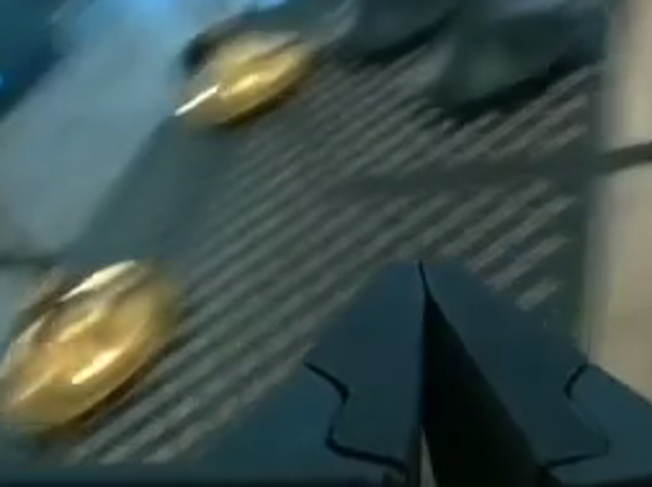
1. Quick one: is the gold cup at (x=96, y=325) under 20 cm wide? Yes or no?
Yes.
